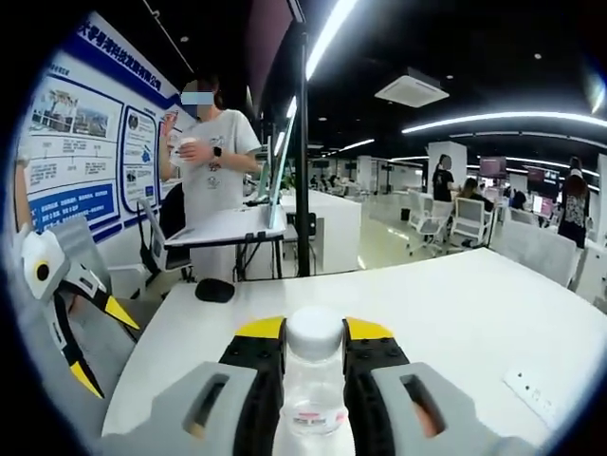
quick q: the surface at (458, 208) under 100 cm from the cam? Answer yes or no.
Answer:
no
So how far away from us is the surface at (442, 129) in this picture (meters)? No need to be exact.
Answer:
roughly 3.86 m
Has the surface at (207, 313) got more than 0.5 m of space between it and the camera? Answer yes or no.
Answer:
no
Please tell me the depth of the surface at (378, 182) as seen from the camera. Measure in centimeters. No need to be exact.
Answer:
roughly 505 cm
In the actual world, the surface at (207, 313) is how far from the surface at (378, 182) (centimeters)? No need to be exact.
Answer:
roughly 531 cm
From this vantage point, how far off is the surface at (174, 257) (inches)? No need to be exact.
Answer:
roughly 48 in
